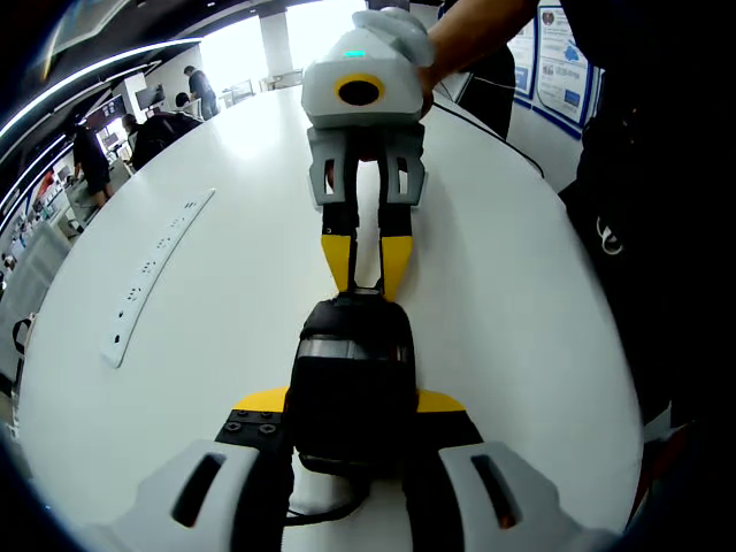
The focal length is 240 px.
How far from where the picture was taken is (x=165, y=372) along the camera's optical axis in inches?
5.85

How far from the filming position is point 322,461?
3.40 inches

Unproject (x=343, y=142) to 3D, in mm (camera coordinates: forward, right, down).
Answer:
(154, -11, -97)

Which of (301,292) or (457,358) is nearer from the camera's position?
(457,358)

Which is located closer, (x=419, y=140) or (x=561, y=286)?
(x=419, y=140)

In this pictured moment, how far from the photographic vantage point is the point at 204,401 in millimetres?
137

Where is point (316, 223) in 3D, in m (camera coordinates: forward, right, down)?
(0.250, -0.044, -0.057)

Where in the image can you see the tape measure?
(352,368)

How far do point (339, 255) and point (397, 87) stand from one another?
0.115 meters

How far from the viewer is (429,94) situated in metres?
0.155

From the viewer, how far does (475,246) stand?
22.2cm

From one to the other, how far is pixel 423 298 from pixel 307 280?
3.86 inches

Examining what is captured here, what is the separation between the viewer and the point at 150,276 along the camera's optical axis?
21.7 centimetres

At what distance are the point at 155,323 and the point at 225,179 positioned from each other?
271 mm

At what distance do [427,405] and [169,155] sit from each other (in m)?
0.953

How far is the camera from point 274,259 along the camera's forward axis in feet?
0.727

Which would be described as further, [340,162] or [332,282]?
[332,282]

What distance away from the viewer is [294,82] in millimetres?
3614
